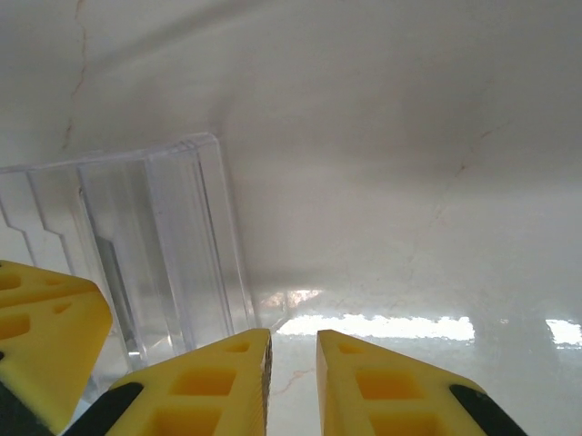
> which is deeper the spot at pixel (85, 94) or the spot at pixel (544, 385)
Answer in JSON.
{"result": "spot at pixel (85, 94)"}
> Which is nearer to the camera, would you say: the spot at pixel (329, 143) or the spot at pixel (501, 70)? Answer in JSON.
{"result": "spot at pixel (501, 70)"}
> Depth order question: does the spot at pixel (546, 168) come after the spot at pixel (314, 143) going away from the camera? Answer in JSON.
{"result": false}
